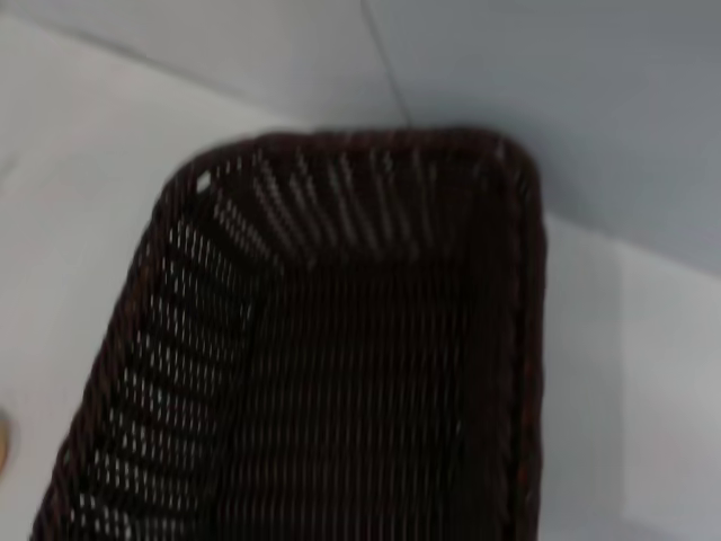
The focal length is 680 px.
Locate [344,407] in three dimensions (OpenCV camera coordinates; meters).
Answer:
(-0.016, 0.092, 0.464)

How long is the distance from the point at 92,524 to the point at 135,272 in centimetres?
14.8

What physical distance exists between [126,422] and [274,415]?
10.4 cm

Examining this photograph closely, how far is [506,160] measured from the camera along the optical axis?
0.40 m

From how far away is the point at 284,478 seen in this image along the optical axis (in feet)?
1.48

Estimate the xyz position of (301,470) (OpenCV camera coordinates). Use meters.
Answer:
(-0.044, 0.131, 0.451)

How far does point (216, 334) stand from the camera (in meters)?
0.49

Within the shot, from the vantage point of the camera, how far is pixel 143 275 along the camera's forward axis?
0.43 m

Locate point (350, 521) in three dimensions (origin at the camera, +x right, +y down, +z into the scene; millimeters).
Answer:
(-11, 155, 427)

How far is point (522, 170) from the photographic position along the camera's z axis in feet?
1.29

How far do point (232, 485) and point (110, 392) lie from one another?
4.35 inches

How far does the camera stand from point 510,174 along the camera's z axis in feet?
1.29

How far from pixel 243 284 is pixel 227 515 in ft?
0.54

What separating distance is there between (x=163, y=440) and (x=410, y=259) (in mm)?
211

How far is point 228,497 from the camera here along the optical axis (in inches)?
17.87

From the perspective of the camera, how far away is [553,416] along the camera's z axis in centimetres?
43.1

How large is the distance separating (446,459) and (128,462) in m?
0.19

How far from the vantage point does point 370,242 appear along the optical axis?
506 mm
